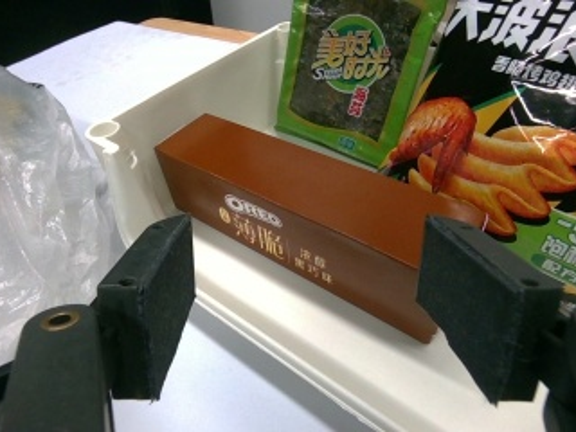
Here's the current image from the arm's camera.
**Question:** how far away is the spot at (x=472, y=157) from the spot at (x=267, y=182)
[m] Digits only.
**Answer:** 0.101

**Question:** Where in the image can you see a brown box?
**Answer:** (x=314, y=224)

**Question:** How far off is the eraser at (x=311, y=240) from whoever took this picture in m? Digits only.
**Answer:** can't see any eraser

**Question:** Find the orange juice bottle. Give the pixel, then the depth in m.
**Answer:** not in frame

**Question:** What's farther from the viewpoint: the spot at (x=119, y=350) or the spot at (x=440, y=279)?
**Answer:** spot at (x=440, y=279)

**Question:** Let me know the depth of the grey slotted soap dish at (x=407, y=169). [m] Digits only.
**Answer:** not in this picture

